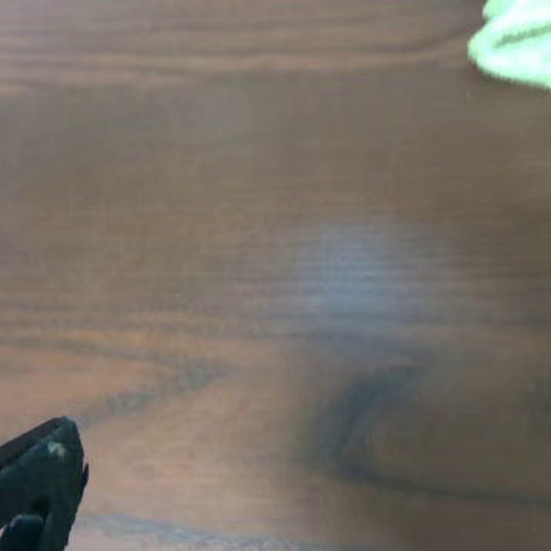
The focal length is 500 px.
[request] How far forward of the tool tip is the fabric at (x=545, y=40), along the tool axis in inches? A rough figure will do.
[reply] 8 in forward.
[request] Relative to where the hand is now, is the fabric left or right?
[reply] I'm going with right.
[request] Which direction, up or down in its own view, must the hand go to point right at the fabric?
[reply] Up in the wrist-cam view.
